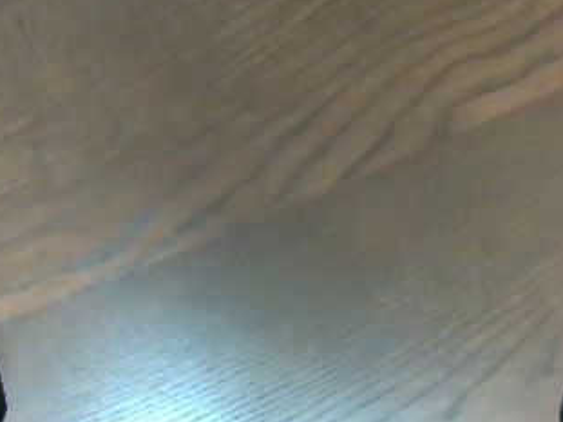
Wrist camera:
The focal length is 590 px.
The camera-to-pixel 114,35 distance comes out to 37.1 cm.
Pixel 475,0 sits 38.3 cm from the camera.
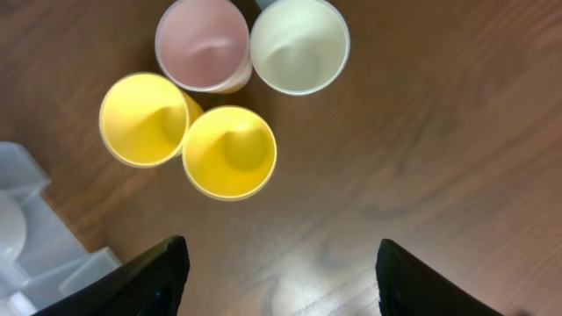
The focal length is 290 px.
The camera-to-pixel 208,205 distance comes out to 32.1 cm.
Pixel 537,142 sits 29.3 cm from the camera.
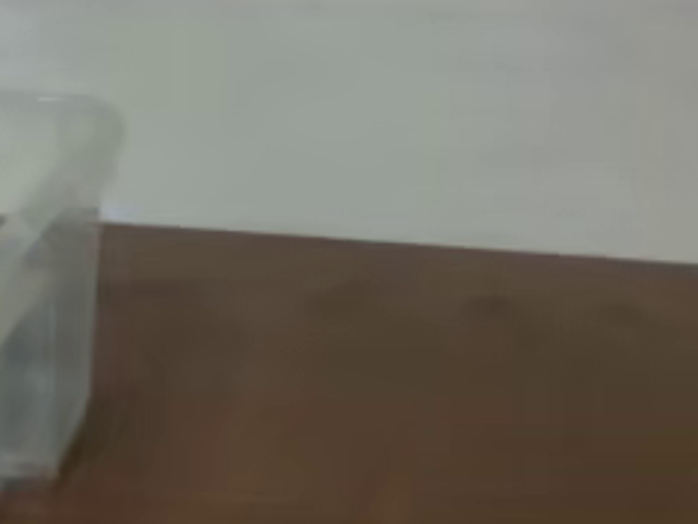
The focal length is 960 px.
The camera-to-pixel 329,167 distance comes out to 59.4 cm.
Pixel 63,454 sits 39.3 cm from the camera.
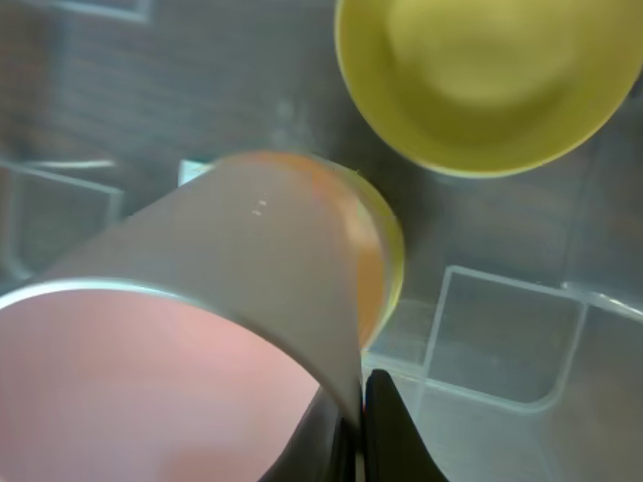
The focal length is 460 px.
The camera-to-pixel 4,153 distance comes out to 31.1 cm.
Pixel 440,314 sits 25.4 cm from the camera.
